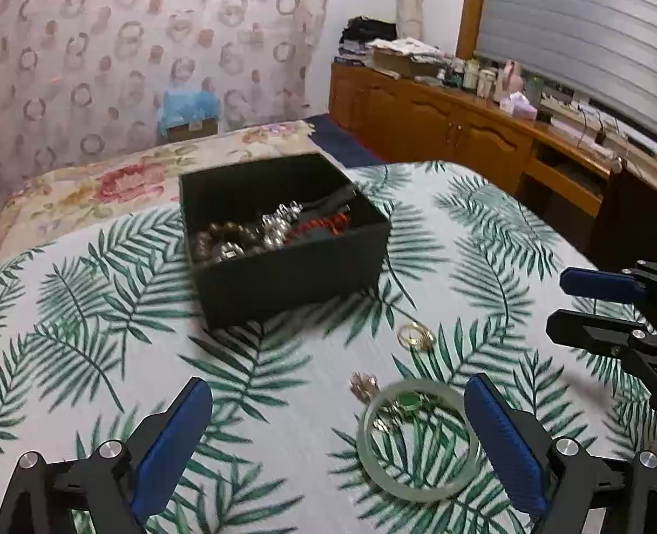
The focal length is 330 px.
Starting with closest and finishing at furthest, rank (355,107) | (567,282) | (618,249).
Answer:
(567,282) < (618,249) < (355,107)

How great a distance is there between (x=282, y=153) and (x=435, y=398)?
1.136m

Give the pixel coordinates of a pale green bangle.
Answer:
(420, 470)

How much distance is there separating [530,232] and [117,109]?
2086mm

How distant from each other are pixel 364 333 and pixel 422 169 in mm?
285

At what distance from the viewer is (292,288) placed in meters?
0.209

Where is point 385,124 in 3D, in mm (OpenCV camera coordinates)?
(318, -822, 1768)

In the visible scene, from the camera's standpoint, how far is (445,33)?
1589 mm

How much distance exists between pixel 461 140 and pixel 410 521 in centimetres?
151.9

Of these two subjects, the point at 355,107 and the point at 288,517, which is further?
the point at 355,107

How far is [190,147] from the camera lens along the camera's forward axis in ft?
3.887

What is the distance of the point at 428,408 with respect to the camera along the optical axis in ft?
0.569

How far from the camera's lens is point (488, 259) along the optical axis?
0.286 metres

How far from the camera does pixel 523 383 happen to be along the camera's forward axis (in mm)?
186

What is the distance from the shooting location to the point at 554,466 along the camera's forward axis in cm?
5.6

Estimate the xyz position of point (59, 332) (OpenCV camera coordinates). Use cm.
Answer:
(-20.6, 4.6, 18.7)

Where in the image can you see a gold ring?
[414,336]

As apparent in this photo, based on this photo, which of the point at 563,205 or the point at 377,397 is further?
the point at 563,205

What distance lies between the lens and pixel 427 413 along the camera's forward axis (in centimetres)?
17.1

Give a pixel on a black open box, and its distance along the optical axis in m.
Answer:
(285,265), 0.194 m
